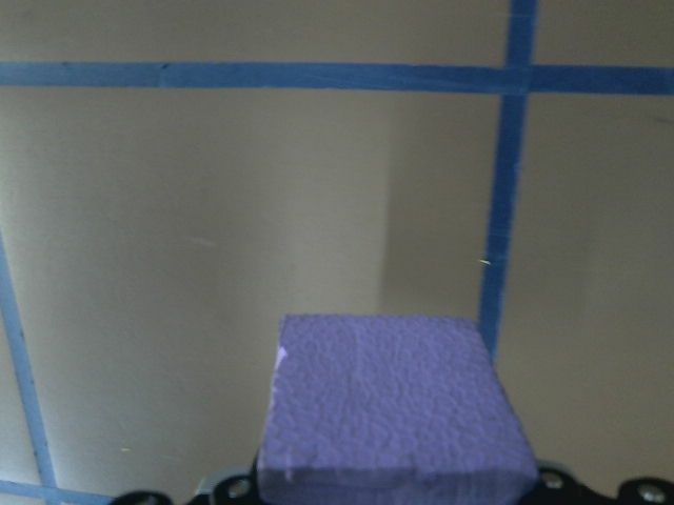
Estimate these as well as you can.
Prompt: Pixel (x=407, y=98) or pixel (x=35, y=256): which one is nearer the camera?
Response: pixel (x=407, y=98)

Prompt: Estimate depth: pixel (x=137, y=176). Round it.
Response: 22cm

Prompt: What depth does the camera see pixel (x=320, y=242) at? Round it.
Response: 22cm

